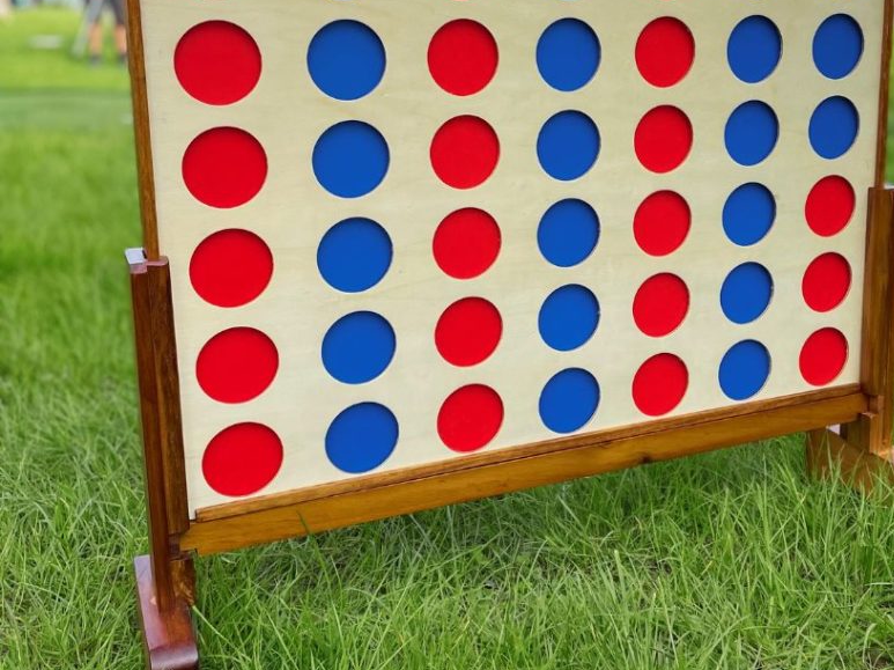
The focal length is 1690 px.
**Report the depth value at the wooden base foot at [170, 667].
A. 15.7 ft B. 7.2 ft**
B. 7.2 ft

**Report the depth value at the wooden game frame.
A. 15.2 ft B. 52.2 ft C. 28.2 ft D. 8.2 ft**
D. 8.2 ft

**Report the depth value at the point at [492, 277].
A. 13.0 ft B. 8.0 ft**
B. 8.0 ft

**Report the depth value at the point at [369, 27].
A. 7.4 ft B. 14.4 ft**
A. 7.4 ft

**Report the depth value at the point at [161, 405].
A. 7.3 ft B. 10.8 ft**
A. 7.3 ft

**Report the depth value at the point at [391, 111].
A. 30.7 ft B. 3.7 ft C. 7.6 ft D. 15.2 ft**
C. 7.6 ft

